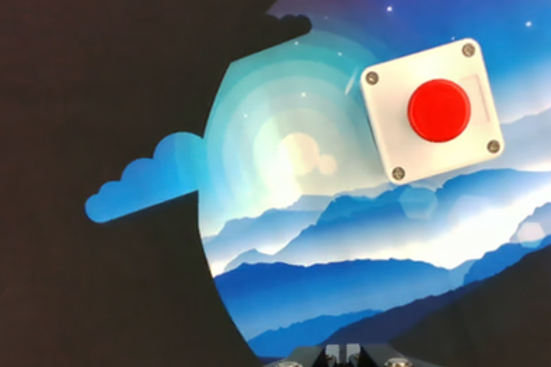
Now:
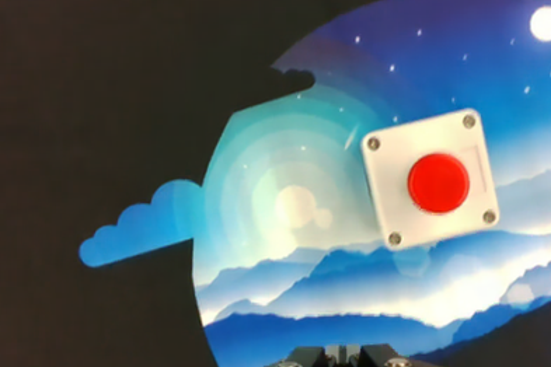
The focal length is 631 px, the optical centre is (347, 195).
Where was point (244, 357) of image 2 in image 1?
[256, 308]
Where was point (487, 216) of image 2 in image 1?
[491, 146]
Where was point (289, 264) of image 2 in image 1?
[295, 212]
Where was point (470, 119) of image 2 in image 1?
[469, 48]
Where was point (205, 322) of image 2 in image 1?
[214, 273]
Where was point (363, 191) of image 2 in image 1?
[366, 135]
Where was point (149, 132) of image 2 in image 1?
[148, 85]
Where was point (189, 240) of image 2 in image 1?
[194, 192]
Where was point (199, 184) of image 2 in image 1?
[201, 135]
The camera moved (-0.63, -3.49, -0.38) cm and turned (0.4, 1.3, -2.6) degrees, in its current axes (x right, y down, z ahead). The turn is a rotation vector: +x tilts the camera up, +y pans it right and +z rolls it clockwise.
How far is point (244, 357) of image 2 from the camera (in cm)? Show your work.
Same point in image 1: (256, 308)
Lens distortion: small
Corrected for the turn = (256, 308) rotated by (-0.4, -1.3, 2.6) degrees = (236, 308)
Parallax in y = 308 − 357 = -49 px
Pixels from centre = 308 − 195 = 113 px
Depth = (focal length × move down − pixels from centre × move ahead) ÷ parallax = (631 × (-3.49) − 113 × (-0.38)) ÷ (-49) = (-2202.19 − (-42.94)) ÷ (-49) = -2159.25 ÷ (-49) = 44.1 cm
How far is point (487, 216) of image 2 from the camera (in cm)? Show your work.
Same point in image 1: (491, 146)
Lens distortion: small
Corrected for the turn = (491, 146) rotated by (-0.4, -1.3, 2.6) degrees = (478, 157)
Parallax in y = 157 − 216 = -59 px
Pixels from centre = 157 − 195 = -38 px
Depth = (focal length × move down − pixels from centre × move ahead) ÷ parallax = (631 × (-3.49) − (-38) × (-0.38)) ÷ (-59) = (-2202.19 − 14.44) ÷ (-59) = -2216.63 ÷ (-59) = 37.6 cm
